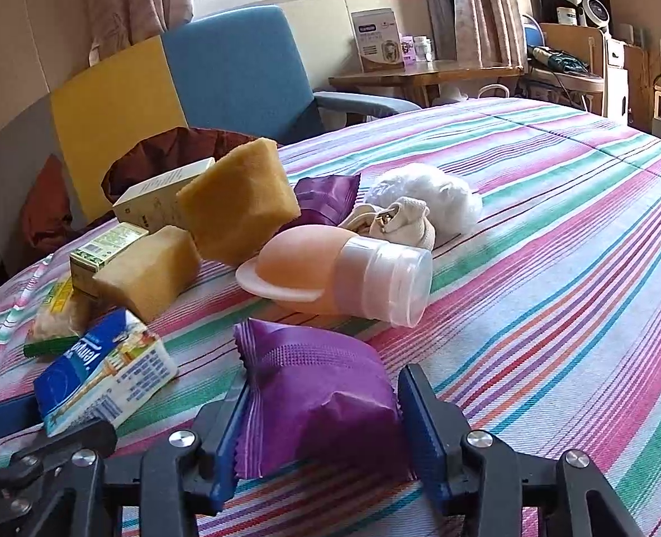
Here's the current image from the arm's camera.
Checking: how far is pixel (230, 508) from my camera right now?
That's 3.6 in.
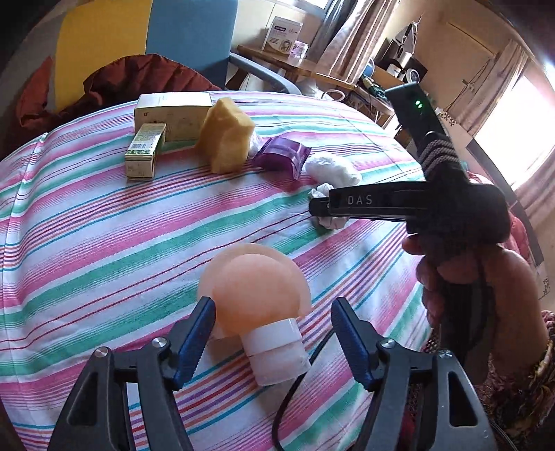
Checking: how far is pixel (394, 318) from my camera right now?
That's 7.1 in.
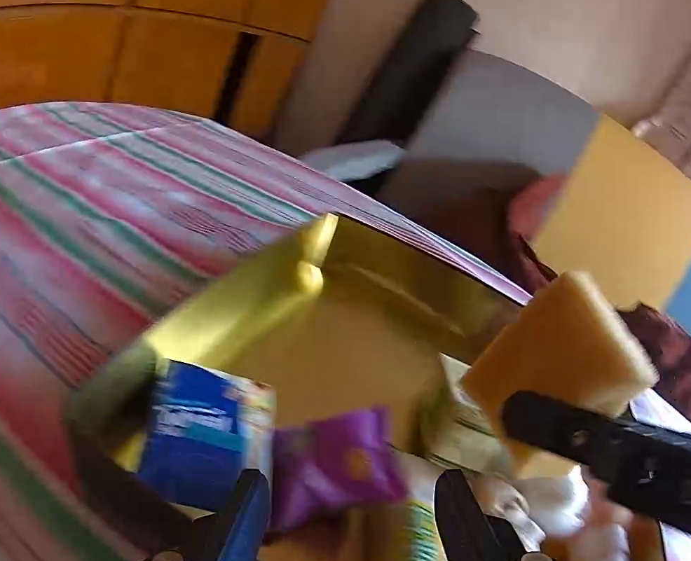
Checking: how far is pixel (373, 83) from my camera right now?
That's 43.5 in.
